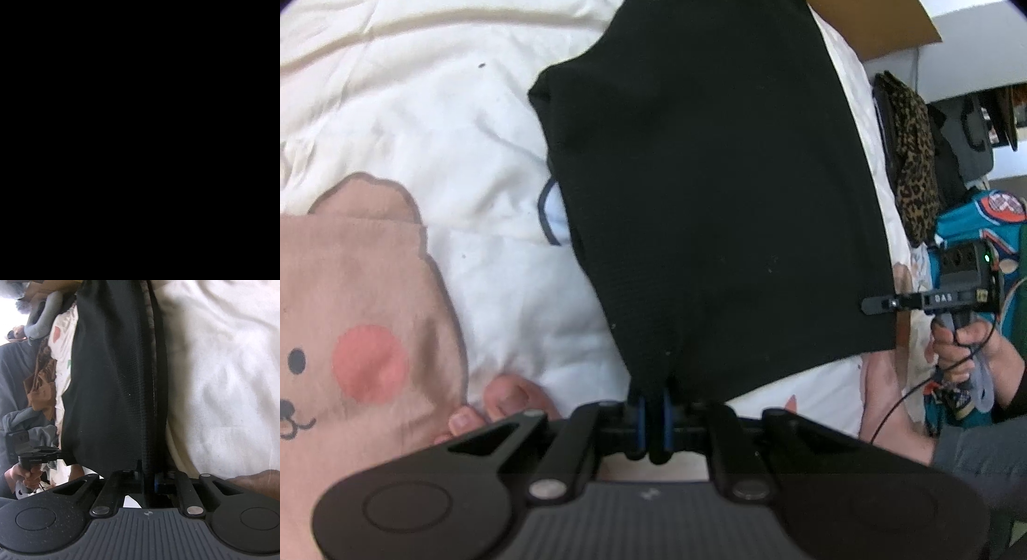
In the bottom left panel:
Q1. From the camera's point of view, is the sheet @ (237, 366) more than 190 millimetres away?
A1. No.

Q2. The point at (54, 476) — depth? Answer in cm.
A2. 72.4 centimetres.

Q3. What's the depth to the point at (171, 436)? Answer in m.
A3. 0.128 metres.

